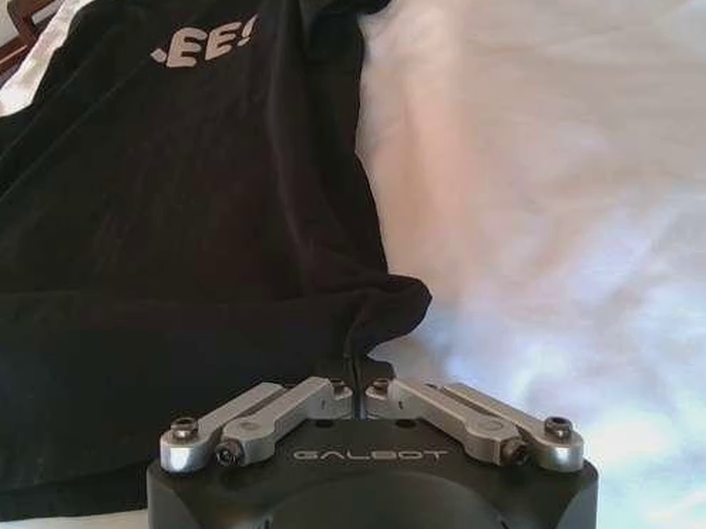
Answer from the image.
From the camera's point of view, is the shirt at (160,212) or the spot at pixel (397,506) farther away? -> Farther: the shirt at (160,212)
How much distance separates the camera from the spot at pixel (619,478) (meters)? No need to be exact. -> Around 0.21m.
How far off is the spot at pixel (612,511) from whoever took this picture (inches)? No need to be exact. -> Around 8in.
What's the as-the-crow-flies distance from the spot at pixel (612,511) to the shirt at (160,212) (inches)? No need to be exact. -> Roughly 12in.
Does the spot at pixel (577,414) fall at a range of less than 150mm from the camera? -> no
